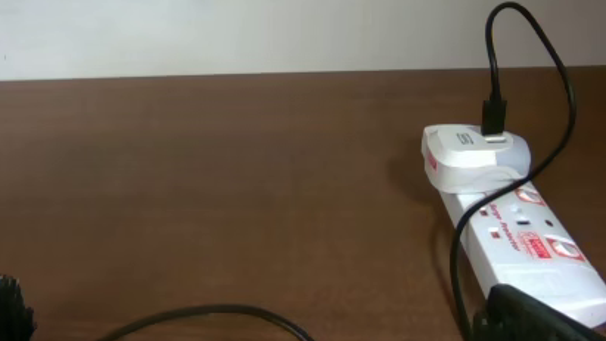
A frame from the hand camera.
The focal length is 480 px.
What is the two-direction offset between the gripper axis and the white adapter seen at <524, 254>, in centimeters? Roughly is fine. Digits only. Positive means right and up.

[17, -12]

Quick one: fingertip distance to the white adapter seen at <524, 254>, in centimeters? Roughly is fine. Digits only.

26

